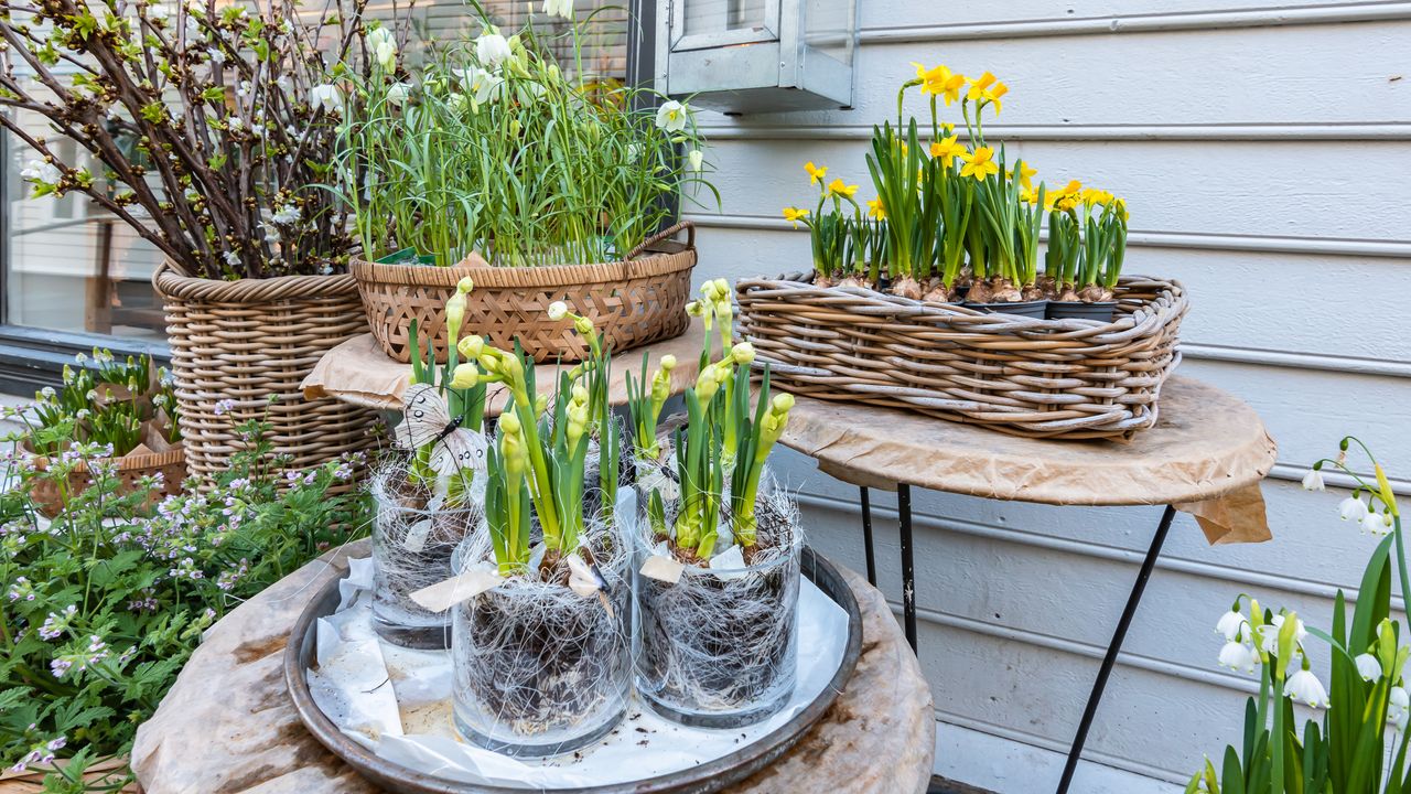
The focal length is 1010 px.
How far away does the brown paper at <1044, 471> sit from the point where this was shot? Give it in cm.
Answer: The depth is 105.6 centimeters.
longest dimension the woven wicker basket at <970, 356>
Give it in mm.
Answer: It's 492 millimeters long.
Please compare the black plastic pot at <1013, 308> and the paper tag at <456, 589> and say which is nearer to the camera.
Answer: The paper tag sits closer.
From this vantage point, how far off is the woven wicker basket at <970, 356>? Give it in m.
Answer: It's about 1.154 meters away.
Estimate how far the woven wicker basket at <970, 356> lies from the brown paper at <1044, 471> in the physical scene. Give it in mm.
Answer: I get 166 millimeters.
